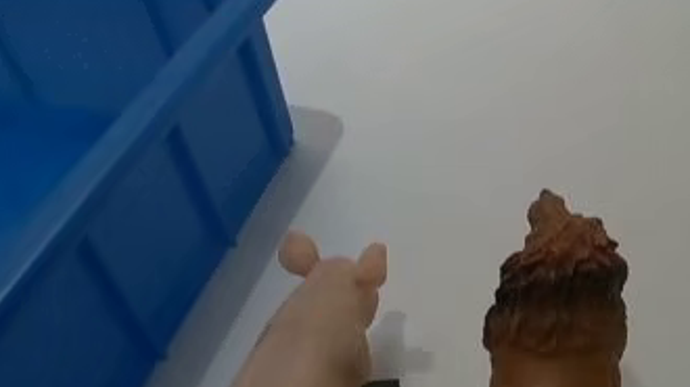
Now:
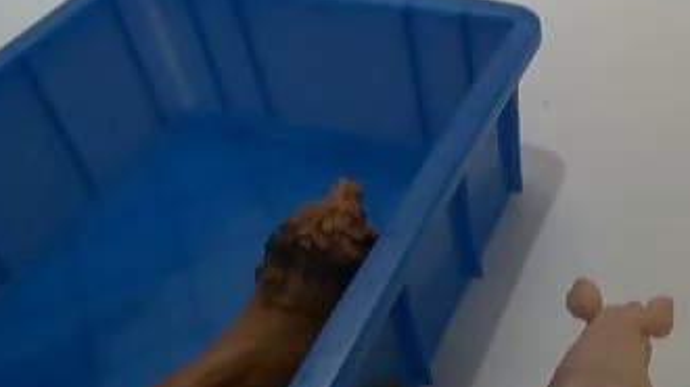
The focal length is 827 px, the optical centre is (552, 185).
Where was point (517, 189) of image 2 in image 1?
[288, 153]
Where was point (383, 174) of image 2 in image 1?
hidden
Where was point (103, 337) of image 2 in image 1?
out of view
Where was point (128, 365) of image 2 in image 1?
out of view
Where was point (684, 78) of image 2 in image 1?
[480, 31]
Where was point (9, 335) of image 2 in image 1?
out of view
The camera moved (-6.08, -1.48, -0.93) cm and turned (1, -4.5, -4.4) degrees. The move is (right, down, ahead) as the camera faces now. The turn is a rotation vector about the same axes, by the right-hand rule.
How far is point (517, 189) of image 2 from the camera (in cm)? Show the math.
Match in image 1: (288, 153)
Lens distortion: small
With the camera's turn undone = (288, 153) rotated by (-1, 4.5, 4.4) degrees = (361, 151)
Disparity in x = 361 − 517 = -156 px
Pixels from centre = 361 − 552 = -191 px
Depth = (focal length × move right − pixels from centre × move ahead) ÷ disparity = (827 × (-6.08) − (-191) × (-0.93)) ÷ (-156) = (-5028.16 − 177.63) ÷ (-156) = -5205.79 ÷ (-156) = 33.4 cm
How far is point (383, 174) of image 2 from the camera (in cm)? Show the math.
Match in image 1: hidden, so can't triangulate
Depth ≈ 33.8 cm
